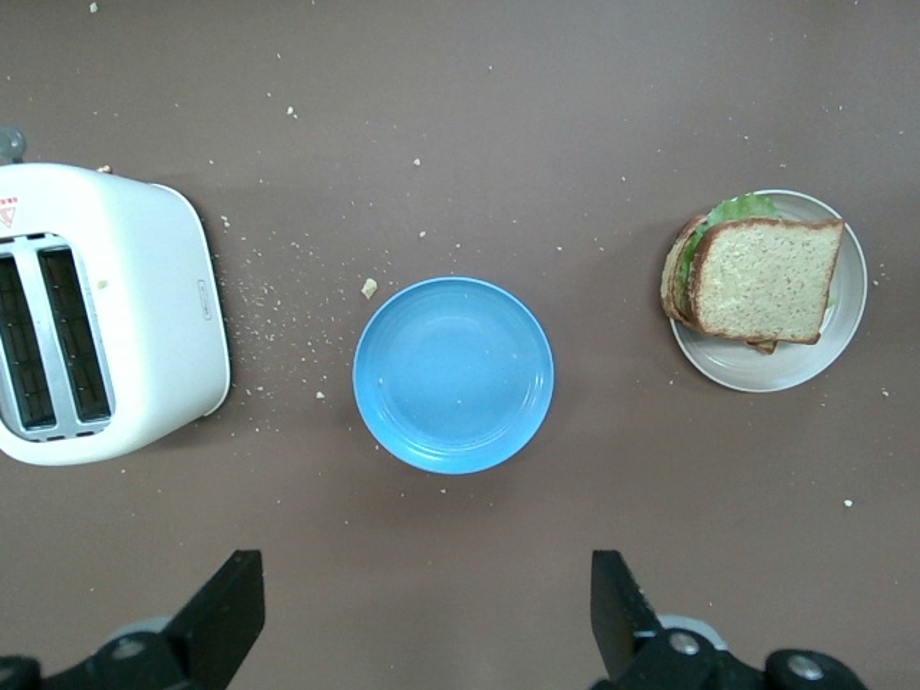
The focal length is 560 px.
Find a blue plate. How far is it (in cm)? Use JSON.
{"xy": [452, 358], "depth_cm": 56.5}
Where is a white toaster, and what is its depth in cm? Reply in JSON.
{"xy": [112, 352], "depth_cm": 40.0}
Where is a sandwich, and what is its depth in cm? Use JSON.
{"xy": [749, 272], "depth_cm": 47.9}
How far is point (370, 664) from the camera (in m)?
0.62
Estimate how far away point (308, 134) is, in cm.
53.6
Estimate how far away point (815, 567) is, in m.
0.61
